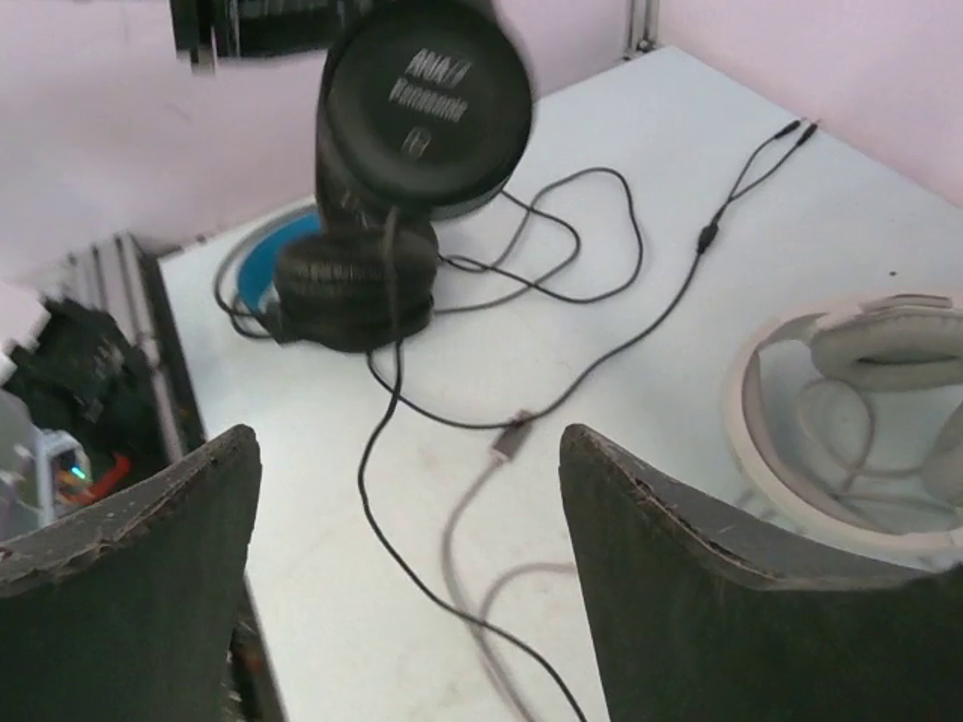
The white-grey headphones at pixel <908, 342> is the target. Which way does the black headphones at pixel <425, 106> have to move in the image to reach it, right or left?
Right
Picture-wise, is the black headphones at pixel <425, 106> up or down from the white-grey headphones at pixel <908, 342>?
Up
Destination is the white-grey headphones at pixel <908, 342>. Moving the black headphones at pixel <425, 106> there: closer to the camera or farther from the camera?
Farther
